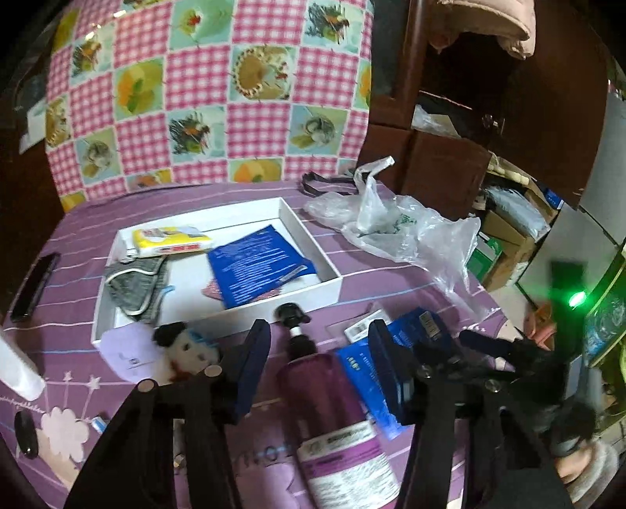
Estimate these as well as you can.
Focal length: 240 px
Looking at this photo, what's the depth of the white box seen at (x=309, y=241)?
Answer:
roughly 29.2 cm
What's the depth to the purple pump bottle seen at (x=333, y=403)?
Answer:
roughly 13.6 cm
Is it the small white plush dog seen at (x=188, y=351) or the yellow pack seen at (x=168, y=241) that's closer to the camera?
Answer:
the small white plush dog
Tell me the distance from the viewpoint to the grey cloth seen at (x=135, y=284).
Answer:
roughly 18.4 cm
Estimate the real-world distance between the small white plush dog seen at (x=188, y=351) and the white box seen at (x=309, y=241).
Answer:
roughly 18.7 cm
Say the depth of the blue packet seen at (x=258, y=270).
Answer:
roughly 24.9 cm
